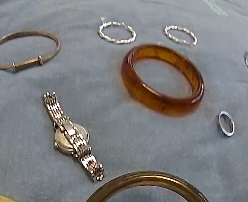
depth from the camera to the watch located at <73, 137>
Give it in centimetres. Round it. 15
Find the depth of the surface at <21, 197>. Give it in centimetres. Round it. 12
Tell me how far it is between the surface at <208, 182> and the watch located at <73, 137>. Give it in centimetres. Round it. 10
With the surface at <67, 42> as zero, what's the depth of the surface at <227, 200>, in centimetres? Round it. -7
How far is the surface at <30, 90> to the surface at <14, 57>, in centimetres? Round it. 5
